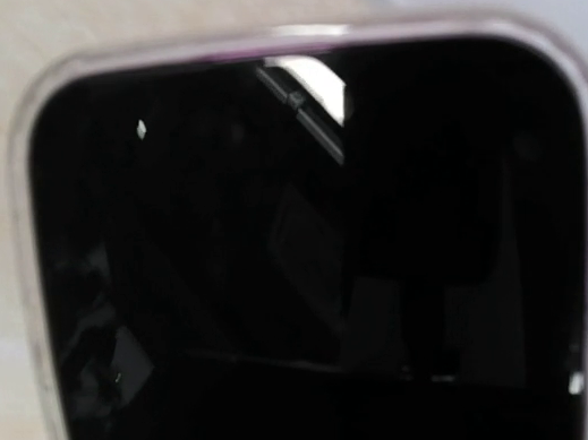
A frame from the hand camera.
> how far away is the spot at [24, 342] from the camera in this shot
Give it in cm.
Around 19.8 centimetres.
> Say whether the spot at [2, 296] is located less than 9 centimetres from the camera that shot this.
No.
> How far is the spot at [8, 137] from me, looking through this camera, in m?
Around 0.215 metres.
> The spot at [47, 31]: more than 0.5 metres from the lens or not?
No.
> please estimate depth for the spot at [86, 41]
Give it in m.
Around 0.243 metres.
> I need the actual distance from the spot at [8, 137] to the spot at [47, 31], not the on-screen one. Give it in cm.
Around 5.4 centimetres.
